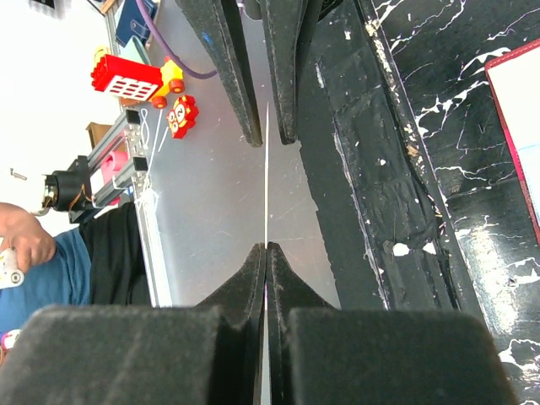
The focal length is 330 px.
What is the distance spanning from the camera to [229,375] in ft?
0.153

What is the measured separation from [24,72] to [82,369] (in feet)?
9.100

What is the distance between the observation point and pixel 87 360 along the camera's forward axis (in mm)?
30

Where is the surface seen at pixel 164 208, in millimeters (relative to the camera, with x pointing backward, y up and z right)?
(-650, -6, -207)

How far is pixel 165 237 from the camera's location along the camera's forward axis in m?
0.651

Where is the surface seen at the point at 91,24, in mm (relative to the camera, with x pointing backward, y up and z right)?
(-2502, 1392, -1369)

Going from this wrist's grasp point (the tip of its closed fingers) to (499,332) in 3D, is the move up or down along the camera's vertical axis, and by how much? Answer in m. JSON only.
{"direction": "down", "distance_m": 0.085}

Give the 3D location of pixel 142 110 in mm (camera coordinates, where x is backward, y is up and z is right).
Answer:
(-698, 203, -272)

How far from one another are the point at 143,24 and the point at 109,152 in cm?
31.3

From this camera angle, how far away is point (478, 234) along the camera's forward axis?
0.923 feet

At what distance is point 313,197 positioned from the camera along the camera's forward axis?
400mm

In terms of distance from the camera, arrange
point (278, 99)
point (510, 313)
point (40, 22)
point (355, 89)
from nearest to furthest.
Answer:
point (278, 99)
point (510, 313)
point (355, 89)
point (40, 22)

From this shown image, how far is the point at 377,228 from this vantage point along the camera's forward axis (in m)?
0.348

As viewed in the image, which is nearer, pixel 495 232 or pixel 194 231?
pixel 495 232

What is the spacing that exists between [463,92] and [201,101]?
1.303ft

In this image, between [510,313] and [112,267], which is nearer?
[510,313]

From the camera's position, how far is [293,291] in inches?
3.49

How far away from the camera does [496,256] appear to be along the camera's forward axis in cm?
27.3

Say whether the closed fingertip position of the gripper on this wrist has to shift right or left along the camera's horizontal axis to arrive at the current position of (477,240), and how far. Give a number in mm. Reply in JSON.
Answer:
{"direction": "right", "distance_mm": 179}

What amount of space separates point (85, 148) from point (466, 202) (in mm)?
2474

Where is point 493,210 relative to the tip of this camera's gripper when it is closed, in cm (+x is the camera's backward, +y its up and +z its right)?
(-12.4, 1.6, 18.8)

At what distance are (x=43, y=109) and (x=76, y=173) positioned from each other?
1.705 meters

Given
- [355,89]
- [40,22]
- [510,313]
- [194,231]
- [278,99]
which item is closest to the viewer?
[278,99]

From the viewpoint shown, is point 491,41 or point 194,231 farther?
point 194,231

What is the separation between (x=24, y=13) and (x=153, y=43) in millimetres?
2311

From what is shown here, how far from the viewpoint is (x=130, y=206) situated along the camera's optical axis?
95.7 cm

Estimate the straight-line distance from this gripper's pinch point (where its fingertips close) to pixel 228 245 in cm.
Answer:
37.5
